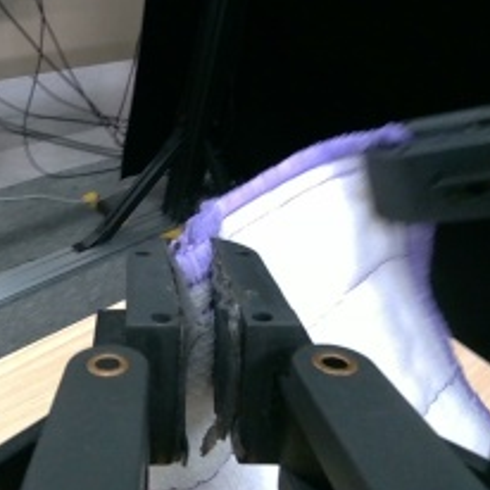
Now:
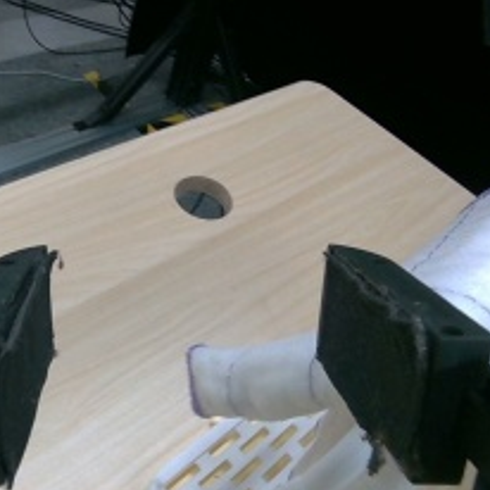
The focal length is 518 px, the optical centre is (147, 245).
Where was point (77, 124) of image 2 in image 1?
[76, 246]
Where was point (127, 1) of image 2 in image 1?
[121, 123]
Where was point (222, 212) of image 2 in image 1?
hidden
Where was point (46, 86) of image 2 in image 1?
[46, 209]
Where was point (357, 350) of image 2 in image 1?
on the gripper
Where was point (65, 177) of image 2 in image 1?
[36, 356]
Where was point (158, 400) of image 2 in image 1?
out of view
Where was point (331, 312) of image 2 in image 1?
on the gripper
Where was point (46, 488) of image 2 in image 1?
out of view
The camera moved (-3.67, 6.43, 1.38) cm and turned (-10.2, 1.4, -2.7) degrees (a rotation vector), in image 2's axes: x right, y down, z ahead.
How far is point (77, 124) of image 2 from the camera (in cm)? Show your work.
Match in image 1: (76, 246)
Lens distortion: small
With the camera's turn undone = (76, 246) rotated by (10.2, -1.4, 2.7) degrees = (64, 149)
Shift in y = 149 − 124 = 25 px
Pixels from centre = 149 − 245 = -96 px
Depth = (focal length × move down − pixels from centre × move ahead) ÷ shift = (518 × 6.43 − (-96) × 1.38) ÷ 25 = (3330.74 − (-132.48)) ÷ 25 = 3463.22 ÷ 25 = 138.5 cm
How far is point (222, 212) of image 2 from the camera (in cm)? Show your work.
Match in image 1: hidden, so can't triangulate
Depth by eye ≈ 43.0 cm
